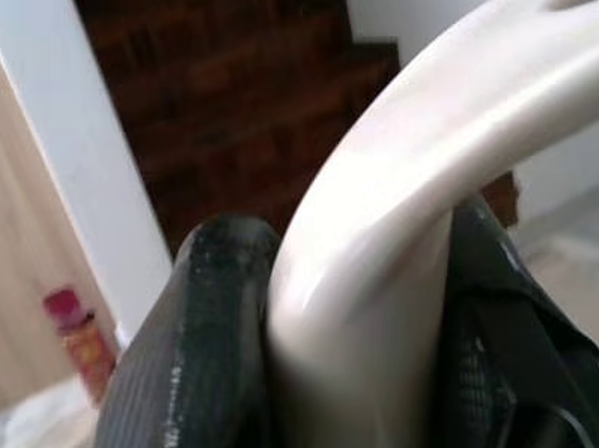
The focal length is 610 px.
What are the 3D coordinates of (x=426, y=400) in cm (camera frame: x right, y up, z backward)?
(1.4, -2.0, -6.9)

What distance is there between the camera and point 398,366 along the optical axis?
0.06m

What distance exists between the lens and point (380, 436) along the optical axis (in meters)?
0.07

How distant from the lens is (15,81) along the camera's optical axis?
979 millimetres

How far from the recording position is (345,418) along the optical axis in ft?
0.22

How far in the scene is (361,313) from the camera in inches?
2.35

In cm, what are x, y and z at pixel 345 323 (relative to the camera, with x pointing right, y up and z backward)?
(0.4, -1.0, -6.0)

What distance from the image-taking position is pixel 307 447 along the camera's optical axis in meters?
0.07

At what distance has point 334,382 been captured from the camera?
0.06 metres

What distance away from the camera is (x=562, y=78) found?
0.08 m

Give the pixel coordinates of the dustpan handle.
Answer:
(462, 176)
